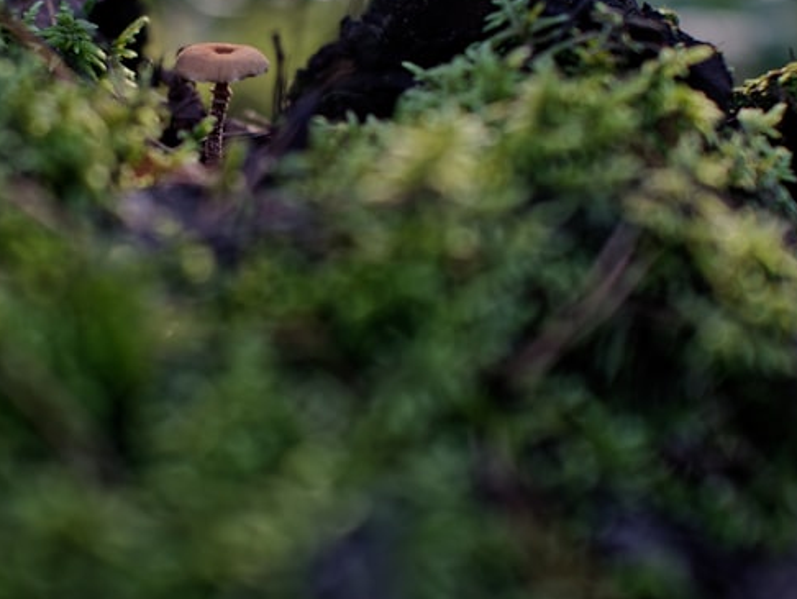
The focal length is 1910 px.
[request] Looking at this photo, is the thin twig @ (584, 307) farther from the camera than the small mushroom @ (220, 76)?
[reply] nope
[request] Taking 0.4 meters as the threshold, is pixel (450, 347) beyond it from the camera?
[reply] nope
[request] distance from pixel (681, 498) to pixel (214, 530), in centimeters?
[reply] 7.1 centimeters
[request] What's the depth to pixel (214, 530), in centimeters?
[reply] 23.3 centimeters
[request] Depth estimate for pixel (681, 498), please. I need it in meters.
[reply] 0.264 meters
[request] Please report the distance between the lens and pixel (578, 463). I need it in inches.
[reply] 10.1 inches
